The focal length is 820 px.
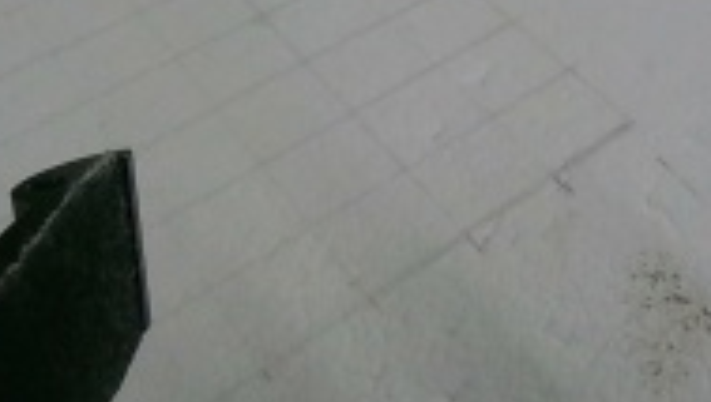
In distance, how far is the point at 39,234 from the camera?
7.7 cm

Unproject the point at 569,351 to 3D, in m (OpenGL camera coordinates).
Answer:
(0.039, -0.027, -0.149)

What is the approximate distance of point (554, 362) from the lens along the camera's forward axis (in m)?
0.148

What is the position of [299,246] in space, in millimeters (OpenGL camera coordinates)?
(-11, -9, -163)

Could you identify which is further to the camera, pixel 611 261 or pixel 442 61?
pixel 442 61

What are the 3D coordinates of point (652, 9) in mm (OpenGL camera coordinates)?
(73, 47, -197)

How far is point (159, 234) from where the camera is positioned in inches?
6.53

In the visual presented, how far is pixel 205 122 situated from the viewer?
0.182 meters

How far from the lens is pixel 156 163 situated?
17.6 centimetres

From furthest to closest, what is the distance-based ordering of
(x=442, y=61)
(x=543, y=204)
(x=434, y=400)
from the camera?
(x=442, y=61), (x=543, y=204), (x=434, y=400)

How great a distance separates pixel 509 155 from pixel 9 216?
0.344 ft

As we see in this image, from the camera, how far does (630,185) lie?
16.9cm

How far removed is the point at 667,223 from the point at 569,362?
0.123ft

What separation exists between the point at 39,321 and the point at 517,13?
15.1cm

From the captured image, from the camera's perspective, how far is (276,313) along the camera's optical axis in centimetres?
15.5

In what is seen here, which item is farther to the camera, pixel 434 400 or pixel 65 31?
pixel 65 31

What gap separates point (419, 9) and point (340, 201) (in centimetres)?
6.0

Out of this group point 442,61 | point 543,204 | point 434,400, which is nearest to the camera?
point 434,400

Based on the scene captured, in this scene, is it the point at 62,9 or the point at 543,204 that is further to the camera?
the point at 62,9

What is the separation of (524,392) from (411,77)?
78mm

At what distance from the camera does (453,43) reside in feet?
0.633

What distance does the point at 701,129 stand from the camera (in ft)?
0.577

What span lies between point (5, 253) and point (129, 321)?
27 mm
